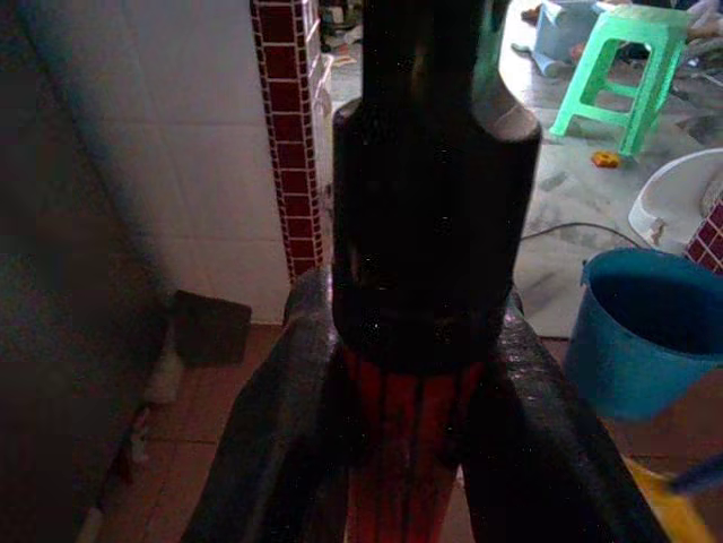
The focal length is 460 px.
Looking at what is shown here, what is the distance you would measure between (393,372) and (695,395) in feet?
3.579

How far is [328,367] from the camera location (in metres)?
0.064

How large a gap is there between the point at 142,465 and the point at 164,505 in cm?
8.8

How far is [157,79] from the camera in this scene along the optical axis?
26.46 inches

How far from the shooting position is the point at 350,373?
66 millimetres

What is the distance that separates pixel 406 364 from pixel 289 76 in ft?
2.169

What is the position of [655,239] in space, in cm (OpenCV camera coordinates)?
(76.1, -9.1, 120.8)

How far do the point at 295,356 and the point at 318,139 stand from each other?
0.751 meters

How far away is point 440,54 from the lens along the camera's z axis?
0.052 m

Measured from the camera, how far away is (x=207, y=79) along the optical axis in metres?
0.664

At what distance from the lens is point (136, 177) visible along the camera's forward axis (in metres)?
0.801

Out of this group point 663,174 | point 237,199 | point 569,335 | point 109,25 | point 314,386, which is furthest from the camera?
point 663,174

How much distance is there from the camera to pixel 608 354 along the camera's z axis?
0.800 meters

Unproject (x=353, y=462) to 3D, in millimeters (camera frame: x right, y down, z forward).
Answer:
(-2, 29, 72)

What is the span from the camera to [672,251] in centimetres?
116.8

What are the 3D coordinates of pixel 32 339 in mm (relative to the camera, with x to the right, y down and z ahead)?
(-419, 82, 575)

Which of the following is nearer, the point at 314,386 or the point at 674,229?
the point at 314,386

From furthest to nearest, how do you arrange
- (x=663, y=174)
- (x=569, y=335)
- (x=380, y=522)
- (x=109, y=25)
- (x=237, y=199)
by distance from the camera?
(x=663, y=174) > (x=569, y=335) > (x=237, y=199) > (x=109, y=25) > (x=380, y=522)

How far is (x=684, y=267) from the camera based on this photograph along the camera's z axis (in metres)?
0.851

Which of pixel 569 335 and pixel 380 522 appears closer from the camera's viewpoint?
pixel 380 522

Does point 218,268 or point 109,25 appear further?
point 218,268

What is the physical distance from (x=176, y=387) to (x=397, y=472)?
95.1cm

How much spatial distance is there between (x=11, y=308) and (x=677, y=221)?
1.408m
